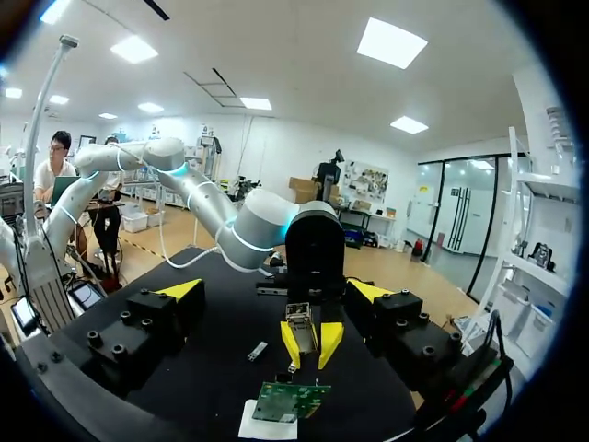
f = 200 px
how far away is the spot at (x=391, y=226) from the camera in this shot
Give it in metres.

3.999 m

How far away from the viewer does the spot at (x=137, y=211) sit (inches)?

103.4 in

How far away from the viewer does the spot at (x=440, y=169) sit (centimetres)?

297.0 cm

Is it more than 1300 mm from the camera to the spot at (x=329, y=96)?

Yes

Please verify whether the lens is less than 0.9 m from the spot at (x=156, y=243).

No

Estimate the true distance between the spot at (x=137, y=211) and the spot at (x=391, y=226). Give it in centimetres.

518.4 cm

